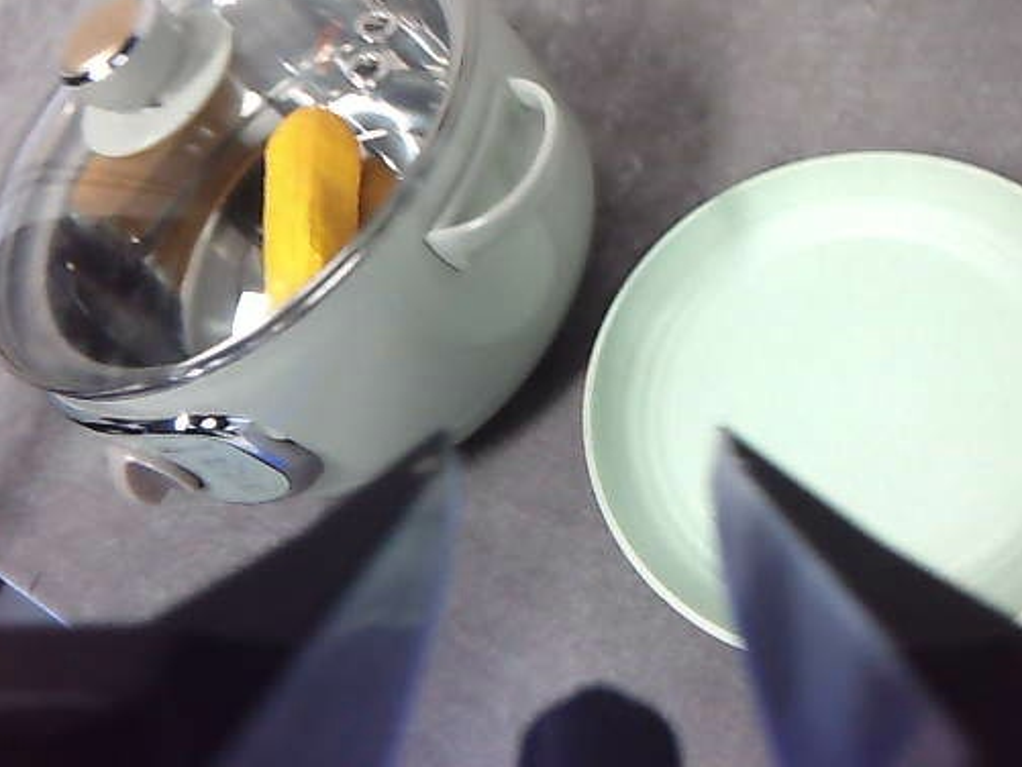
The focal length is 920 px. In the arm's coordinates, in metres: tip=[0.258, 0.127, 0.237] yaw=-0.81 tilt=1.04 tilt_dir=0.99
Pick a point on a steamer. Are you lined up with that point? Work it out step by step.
Steamer: pixel (466, 298)
Where the gripper would land if lowered vertically: (821, 730)
Offset right in the picture ≈ -0.100 m
Offset up in the picture ≈ 0.138 m
Picture right, in the arm's axes = (cos(yaw), sin(yaw)) = (cos(-0.81), sin(-0.81)) = (0.689, -0.724)
Picture up, in the arm's axes = (-sin(yaw), cos(yaw)) = (0.724, 0.689)
Move = offset right * picture right + offset up * picture up = -0.100 * (0.689, -0.724) + 0.138 * (0.724, 0.689) = (0.031, 0.167) m
New position = tip + move = (0.258, 0.127) + (0.031, 0.167) = (0.289, 0.294) m
Distance to move = sqrt(0.031^2 + 0.167^2) = 0.170 m
Lined up (within 0.02 m)? 0.170 >= 0.02, so no
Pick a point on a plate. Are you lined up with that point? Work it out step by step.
Plate: pixel (876, 382)
Where the gripper would land if lowered vertically: (821, 730)
Offset right in the picture ≈ 0.039 m
Offset up in the picture ≈ 0.116 m
Picture right, in the arm's axes = (cos(yaw), sin(yaw)) = (cos(-0.81), sin(-0.81)) = (0.689, -0.724)
Picture up, in the arm's axes = (-sin(yaw), cos(yaw)) = (0.724, 0.689)
Move = offset right * picture right + offset up * picture up = 0.039 * (0.689, -0.724) + 0.116 * (0.724, 0.689) = (0.111, 0.052) m
New position = tip + move = (0.258, 0.127) + (0.111, 0.052) = (0.369, 0.179) m
Distance to move = sqrt(0.111^2 + 0.052^2) = 0.123 m
Lined up (within 0.02 m)? 0.123 >= 0.02, so no
